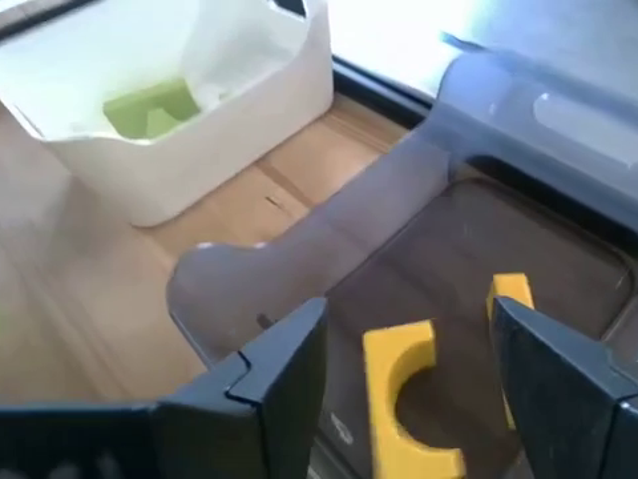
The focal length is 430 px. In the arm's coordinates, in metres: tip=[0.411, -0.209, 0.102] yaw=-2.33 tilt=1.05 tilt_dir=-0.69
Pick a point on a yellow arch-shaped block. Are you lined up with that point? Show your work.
Yellow arch-shaped block: pixel (383, 389)
Spot straight below the gripper: (426, 434)
Offset right in the picture ≈ -0.015 m
Offset up in the picture ≈ 0.007 m
Picture right, in the arm's axes = (cos(yaw), sin(yaw)) = (cos(-2.33), sin(-2.33)) = (-0.688, -0.725)
Picture up, in the arm's axes = (-sin(yaw), cos(yaw)) = (0.725, -0.688)
Move = offset right · picture right + offset up · picture up = -0.015 · (-0.688, -0.725) + 0.007 · (0.725, -0.688) = (0.015, 0.006) m
New position = tip + move = (0.411, -0.209) + (0.015, 0.006) = (0.426, -0.203) m
Length of the move = √(0.015² + 0.006²) = 0.016 m
Lined up (within 0.02 m)? 0.016 < 0.02, so yes
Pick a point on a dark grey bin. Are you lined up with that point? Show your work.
Dark grey bin: pixel (565, 186)
Spot straight below the gripper: (426, 434)
Offset right in the picture ≈ 0.087 m
Offset up in the picture ≈ 0.122 m
Picture right, in the arm's axes = (cos(yaw), sin(yaw)) = (cos(-2.33), sin(-2.33)) = (-0.688, -0.725)
Picture up, in the arm's axes = (-sin(yaw), cos(yaw)) = (0.725, -0.688)
Move = offset right · picture right + offset up · picture up = 0.087 · (-0.688, -0.725) + 0.122 · (0.725, -0.688) = (0.029, -0.147) m
New position = tip + move = (0.411, -0.209) + (0.029, -0.147) = (0.440, -0.356) m
Length of the move = √(0.029² + (-0.147)²) = 0.150 m
Lined up (within 0.02 m)? 0.150 ≥ 0.02, so no
